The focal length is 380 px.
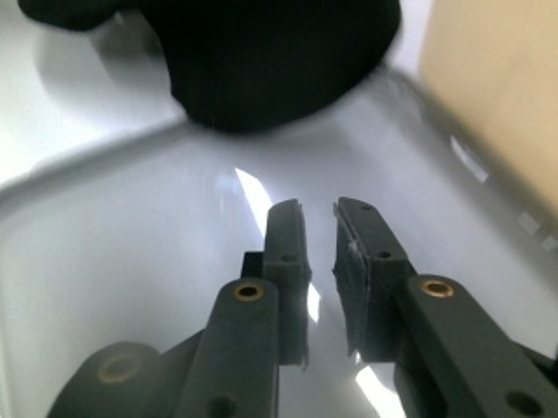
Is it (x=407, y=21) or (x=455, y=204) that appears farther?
(x=407, y=21)

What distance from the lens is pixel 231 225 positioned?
0.466 ft

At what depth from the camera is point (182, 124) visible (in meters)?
0.17

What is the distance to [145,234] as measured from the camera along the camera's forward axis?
140 millimetres

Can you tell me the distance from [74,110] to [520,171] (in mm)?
194

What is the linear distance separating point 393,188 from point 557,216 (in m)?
0.06

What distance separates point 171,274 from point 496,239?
117 millimetres

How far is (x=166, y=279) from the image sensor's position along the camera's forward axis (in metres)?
0.13

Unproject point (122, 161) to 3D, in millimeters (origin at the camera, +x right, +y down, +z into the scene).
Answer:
(-65, -20, 158)

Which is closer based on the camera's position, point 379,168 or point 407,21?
point 379,168

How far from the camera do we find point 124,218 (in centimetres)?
14.4

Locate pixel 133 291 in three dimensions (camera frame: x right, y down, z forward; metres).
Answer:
(-0.050, 0.028, 0.129)

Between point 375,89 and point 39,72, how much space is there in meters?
0.17

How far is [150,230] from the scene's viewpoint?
0.14m

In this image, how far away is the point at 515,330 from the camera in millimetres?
119

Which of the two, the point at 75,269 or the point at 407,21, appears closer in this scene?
the point at 75,269

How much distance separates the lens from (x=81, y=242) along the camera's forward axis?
0.454ft
